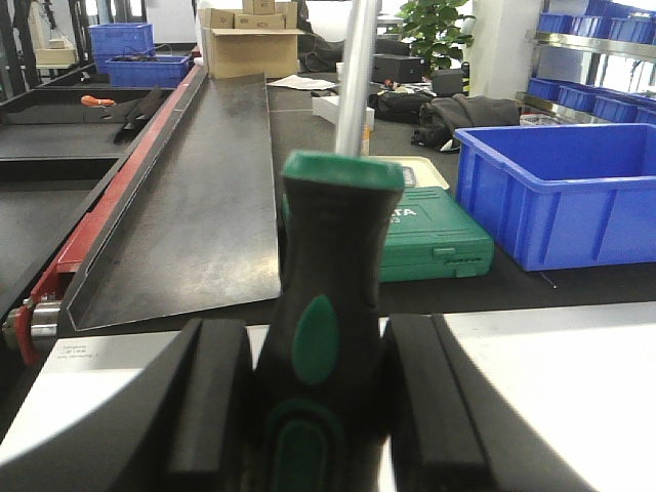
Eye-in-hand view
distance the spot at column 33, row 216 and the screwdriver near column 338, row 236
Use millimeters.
1417 millimeters.
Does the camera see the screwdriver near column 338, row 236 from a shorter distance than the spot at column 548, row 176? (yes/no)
Yes.
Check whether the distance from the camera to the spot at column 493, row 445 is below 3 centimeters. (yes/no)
No.
